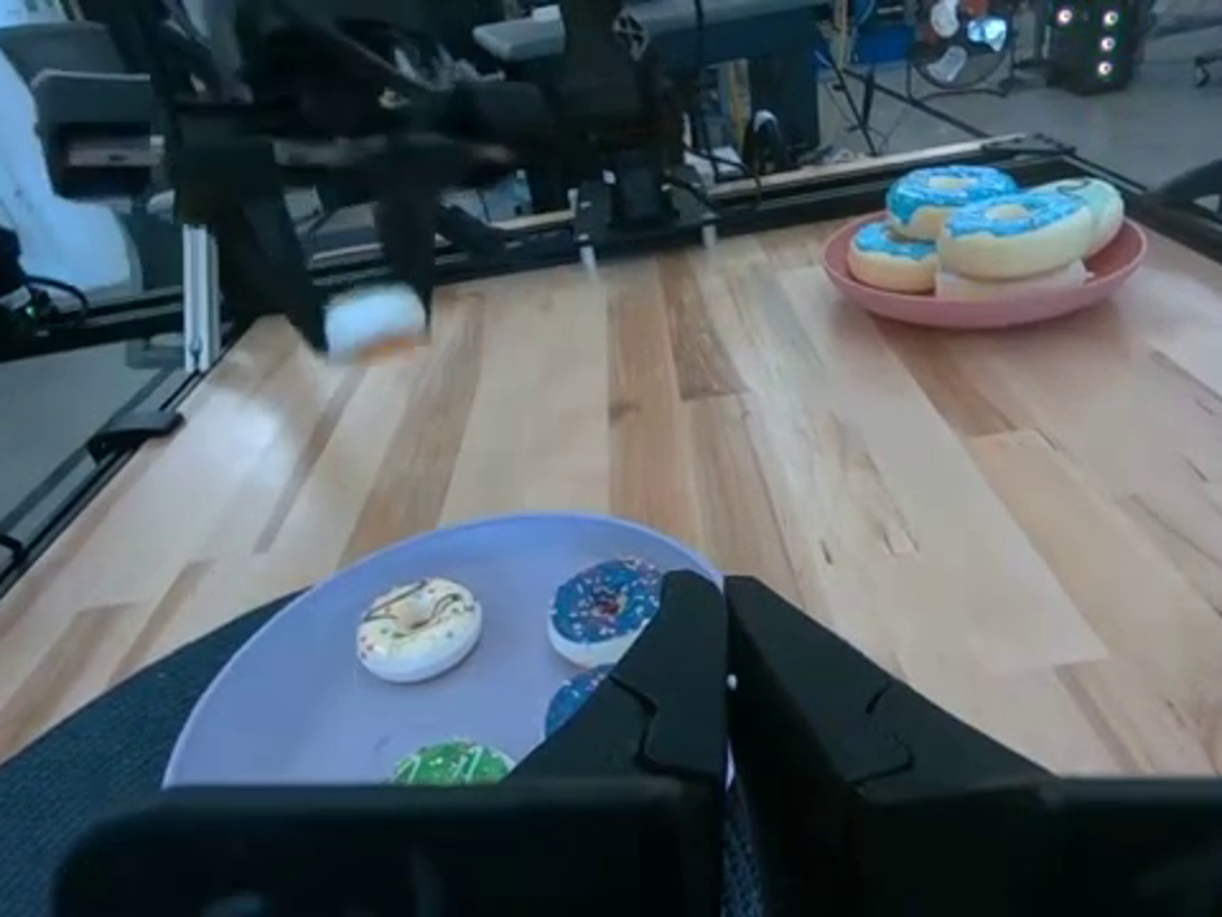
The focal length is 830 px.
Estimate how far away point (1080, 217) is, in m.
0.460
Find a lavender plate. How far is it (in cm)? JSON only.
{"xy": [296, 722], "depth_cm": 29.5}
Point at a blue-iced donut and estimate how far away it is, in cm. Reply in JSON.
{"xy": [607, 599], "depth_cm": 30.7}
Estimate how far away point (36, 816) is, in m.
0.286
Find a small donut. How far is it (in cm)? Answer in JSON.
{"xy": [1022, 233], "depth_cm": 44.6}
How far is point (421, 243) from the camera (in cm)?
33.2
